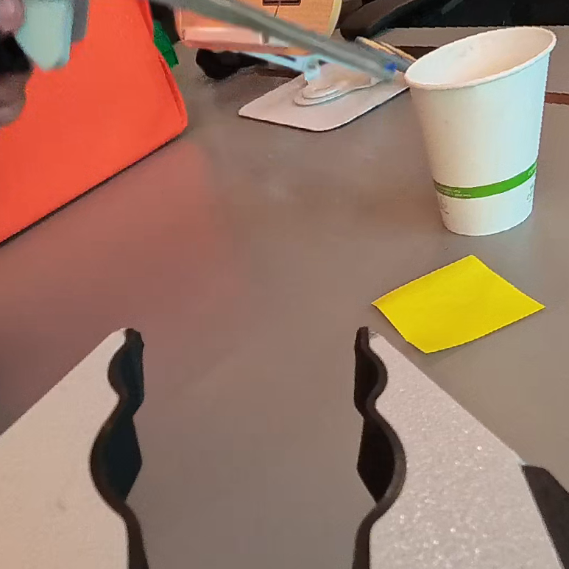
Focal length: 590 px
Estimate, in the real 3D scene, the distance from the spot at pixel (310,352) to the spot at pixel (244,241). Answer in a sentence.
A straight line from the spot at pixel (310,352) to the spot at pixel (244,241) would be 7 in long.
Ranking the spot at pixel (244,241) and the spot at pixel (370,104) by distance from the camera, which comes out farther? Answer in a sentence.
Of the two, the spot at pixel (244,241) and the spot at pixel (370,104), the farther is the spot at pixel (370,104).
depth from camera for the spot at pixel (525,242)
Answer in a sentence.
The camera is separated from the spot at pixel (525,242) by 17 in.
